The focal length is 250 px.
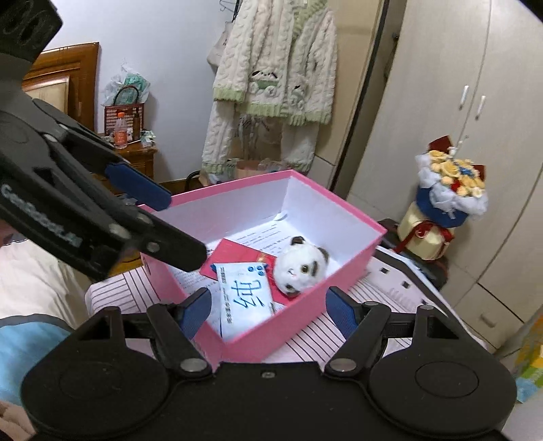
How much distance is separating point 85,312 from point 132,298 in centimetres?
51.2

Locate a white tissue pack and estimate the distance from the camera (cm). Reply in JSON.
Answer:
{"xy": [246, 299], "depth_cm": 30.9}

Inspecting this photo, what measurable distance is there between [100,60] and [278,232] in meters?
1.338

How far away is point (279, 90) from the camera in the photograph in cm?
90.7

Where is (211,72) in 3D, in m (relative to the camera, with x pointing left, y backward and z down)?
(0.344, -1.291, -1.005)

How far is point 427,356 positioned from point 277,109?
105.6 centimetres

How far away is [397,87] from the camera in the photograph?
76.6 cm

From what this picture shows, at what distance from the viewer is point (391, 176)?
0.926 meters

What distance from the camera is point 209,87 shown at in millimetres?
1354

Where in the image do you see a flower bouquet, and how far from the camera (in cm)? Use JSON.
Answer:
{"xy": [448, 190], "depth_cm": 55.9}

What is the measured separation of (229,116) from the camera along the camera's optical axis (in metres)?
0.963

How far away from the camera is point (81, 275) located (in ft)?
2.240

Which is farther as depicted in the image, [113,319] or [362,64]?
[362,64]

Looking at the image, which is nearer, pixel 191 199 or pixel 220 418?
pixel 220 418

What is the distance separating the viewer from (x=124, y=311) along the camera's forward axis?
27.9 cm

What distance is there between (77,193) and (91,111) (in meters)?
1.460

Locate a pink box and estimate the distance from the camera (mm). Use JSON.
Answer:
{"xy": [353, 261], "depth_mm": 287}

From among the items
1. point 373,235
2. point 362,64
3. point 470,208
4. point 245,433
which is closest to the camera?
point 245,433

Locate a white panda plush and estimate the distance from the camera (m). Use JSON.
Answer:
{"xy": [298, 268], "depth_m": 0.321}

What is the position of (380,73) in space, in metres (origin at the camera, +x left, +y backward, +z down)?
(-0.554, -0.964, -0.795)

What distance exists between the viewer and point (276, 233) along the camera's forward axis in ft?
1.528
